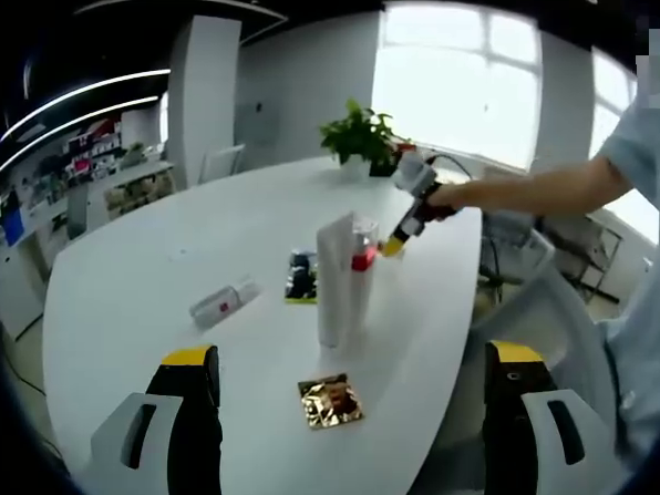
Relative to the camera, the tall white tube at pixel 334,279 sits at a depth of 212 millimeters.
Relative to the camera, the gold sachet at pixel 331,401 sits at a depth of 226 millimeters.
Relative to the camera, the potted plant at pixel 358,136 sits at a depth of 935 millimeters.
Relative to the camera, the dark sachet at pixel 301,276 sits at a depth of 426 millimeters.
